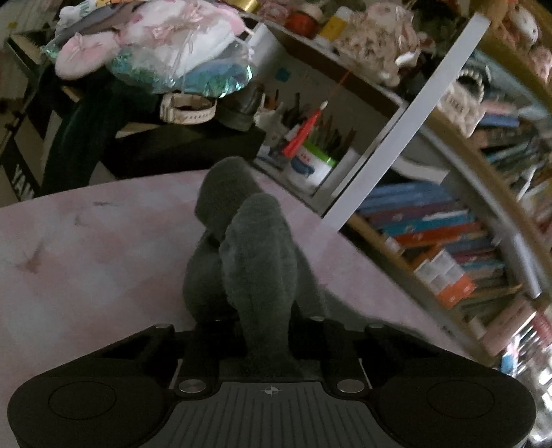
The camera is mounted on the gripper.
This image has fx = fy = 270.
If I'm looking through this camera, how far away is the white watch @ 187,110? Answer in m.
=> 0.367 m
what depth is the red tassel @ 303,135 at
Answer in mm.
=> 526 mm
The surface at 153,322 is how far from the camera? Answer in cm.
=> 14.0 cm
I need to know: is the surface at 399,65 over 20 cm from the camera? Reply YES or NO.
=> YES
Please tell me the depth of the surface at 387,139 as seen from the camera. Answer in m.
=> 0.454 m
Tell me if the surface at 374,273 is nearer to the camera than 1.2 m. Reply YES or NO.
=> YES
